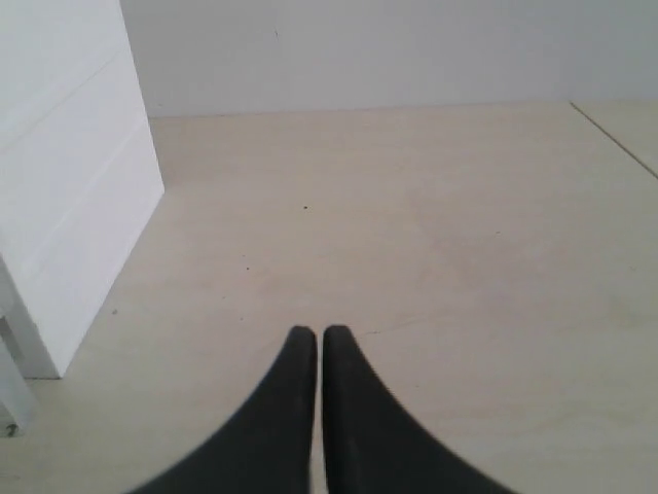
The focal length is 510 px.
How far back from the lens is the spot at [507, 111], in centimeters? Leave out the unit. 65.1
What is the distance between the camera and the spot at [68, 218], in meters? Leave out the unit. 0.326
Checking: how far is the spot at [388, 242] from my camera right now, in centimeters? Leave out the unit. 43.3
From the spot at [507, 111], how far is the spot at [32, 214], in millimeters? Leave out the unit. 555
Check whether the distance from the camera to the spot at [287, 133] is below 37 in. yes
